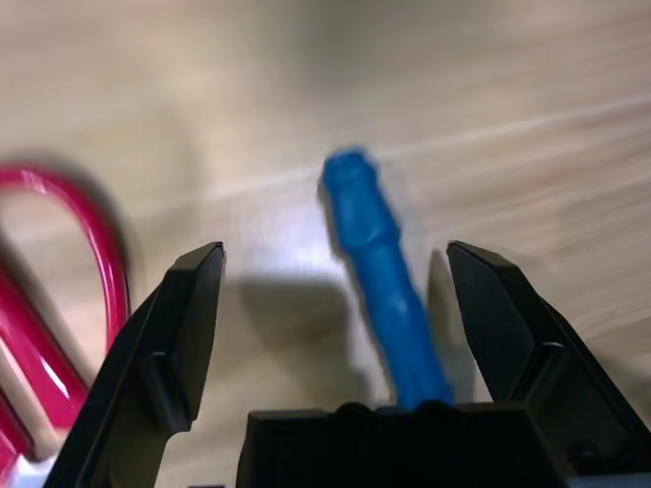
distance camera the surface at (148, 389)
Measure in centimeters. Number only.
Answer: 7.0
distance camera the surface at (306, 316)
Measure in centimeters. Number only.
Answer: 13.9
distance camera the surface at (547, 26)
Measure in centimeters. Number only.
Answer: 15.6
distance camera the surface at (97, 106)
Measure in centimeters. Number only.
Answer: 14.6
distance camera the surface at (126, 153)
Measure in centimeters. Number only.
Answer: 14.4
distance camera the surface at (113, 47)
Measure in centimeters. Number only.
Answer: 14.7
